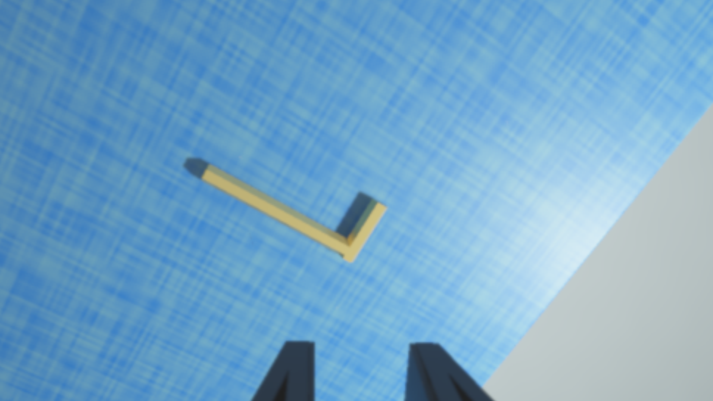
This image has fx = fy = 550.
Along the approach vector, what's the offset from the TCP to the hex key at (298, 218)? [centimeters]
16 centimeters.
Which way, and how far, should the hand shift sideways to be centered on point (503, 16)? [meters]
Right: 0.08 meters.
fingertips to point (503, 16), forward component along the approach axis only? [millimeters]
178 millimeters.
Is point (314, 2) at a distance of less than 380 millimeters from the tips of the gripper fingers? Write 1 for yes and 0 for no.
1
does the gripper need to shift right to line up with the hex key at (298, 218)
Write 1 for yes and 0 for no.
0
